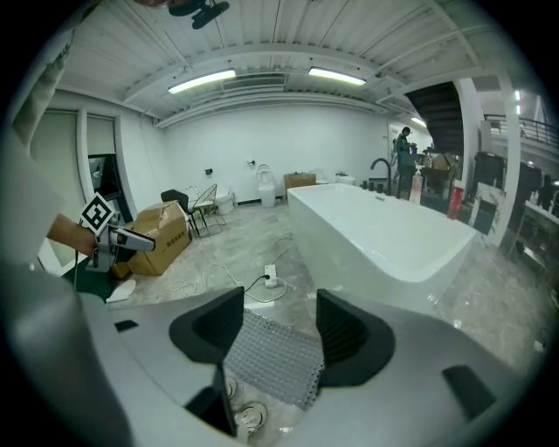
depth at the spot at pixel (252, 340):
0.59 meters
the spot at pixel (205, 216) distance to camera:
2.99 meters
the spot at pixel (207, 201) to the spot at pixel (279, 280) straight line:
1.75 meters
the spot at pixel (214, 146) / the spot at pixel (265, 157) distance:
1.38 meters
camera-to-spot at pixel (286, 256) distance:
1.30 meters
